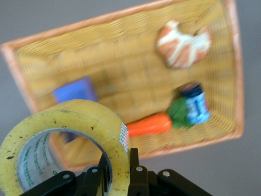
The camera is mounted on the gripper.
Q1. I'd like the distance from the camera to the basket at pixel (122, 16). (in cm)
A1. Maybe 25.7 cm.

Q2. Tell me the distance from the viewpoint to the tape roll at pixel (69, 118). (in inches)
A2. Roughly 4.5 in from the viewpoint.

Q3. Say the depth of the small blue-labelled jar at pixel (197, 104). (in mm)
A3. Looks like 322 mm.

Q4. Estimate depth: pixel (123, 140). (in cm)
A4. Roughly 13.0 cm.

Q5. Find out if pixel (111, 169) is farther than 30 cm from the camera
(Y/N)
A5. N

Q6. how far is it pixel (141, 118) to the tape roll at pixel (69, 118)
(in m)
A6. Roughly 0.280 m.

